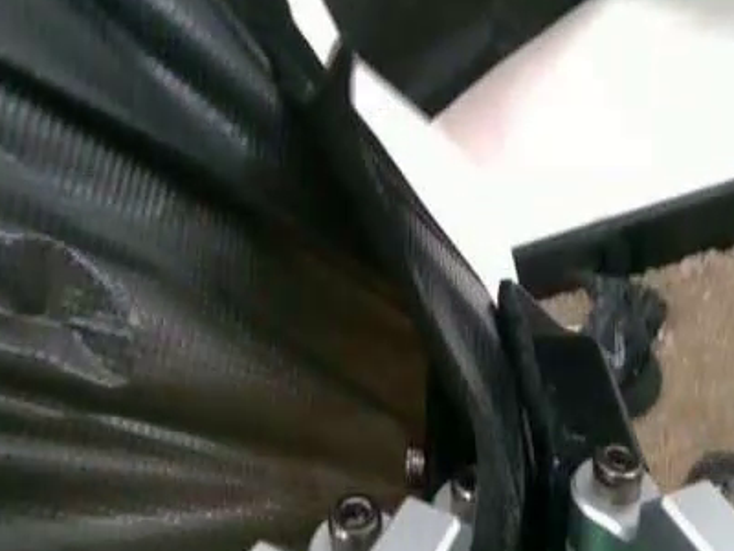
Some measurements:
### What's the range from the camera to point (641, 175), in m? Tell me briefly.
The camera is 0.46 m from point (641, 175).

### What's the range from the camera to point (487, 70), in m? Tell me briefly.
The camera is 0.40 m from point (487, 70).

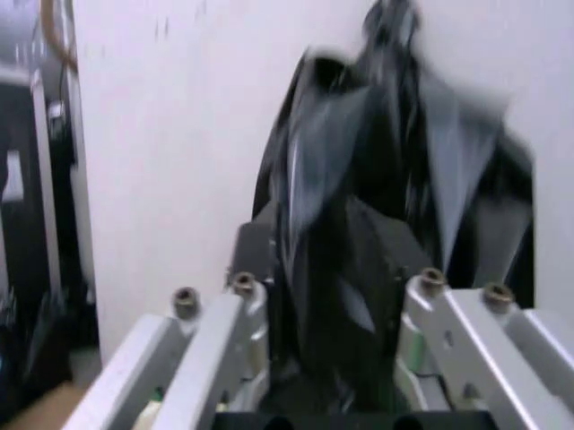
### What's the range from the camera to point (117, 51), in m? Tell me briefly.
The camera is 0.65 m from point (117, 51).

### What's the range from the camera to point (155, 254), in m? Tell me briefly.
The camera is 0.66 m from point (155, 254).

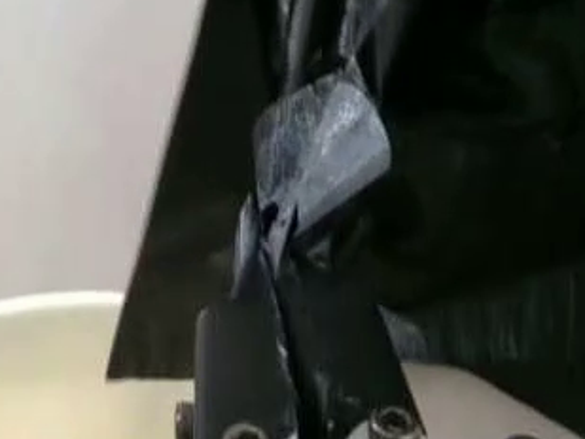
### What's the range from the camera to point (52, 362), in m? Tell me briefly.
The camera is 0.31 m from point (52, 362).

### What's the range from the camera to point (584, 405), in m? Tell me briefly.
The camera is 0.38 m from point (584, 405).

